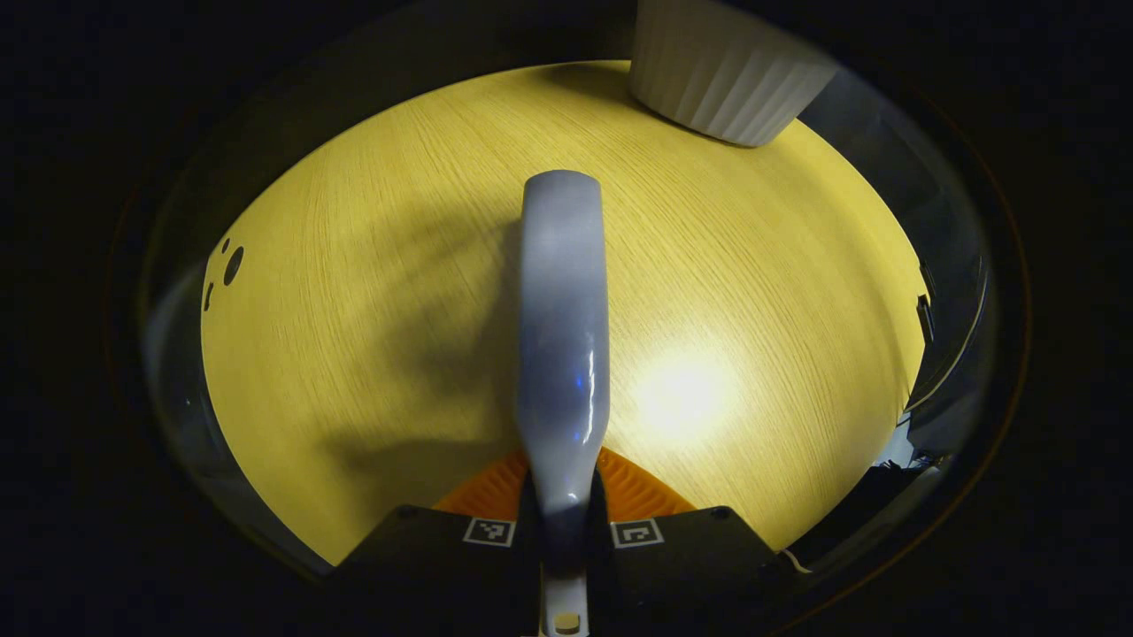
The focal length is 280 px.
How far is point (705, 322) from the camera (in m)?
0.16
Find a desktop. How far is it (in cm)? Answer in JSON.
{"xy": [354, 310], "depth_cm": 15.3}
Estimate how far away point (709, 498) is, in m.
0.14
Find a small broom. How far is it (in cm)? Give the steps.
Location: (562, 336)
Opposite edges: (517, 402), (609, 402)
Size in the image = 609 - 517 = 92 px
Physical size ≈ 3.5 cm
Distance from the camera = focal length · physical size / size in the image = 280 · 3.5 / 92 = 10.7 cm
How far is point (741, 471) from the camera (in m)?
0.14
